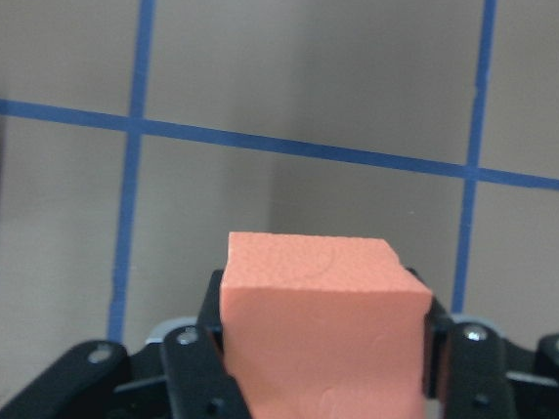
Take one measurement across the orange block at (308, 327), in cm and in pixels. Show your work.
Physical size ≈ 5.2 cm
Edge pixels: (223, 324), (423, 333)
Size in pixels = sqrt((423 - 223)^2 + (333 - 324)^2) = 200 px
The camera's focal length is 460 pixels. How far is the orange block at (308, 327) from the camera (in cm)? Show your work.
Distance from the camera = focal length * physical size / size in pixels = 460 * 5.2 / 200 = 12.0 cm
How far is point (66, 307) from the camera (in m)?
0.30
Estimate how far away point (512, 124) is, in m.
0.34
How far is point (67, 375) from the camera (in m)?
0.10
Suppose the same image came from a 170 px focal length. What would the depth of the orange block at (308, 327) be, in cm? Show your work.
Distance from the camera = focal length * physical size / size in pixels = 170 * 5.2 / 200 = 4.4 cm
